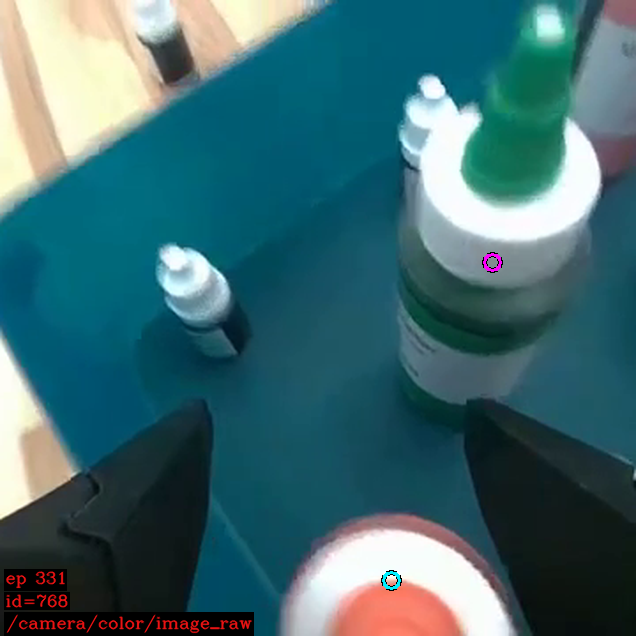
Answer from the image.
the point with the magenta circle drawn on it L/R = right
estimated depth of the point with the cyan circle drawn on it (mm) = 66
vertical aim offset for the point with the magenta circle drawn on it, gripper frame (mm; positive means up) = +32
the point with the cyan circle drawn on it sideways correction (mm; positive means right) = +2
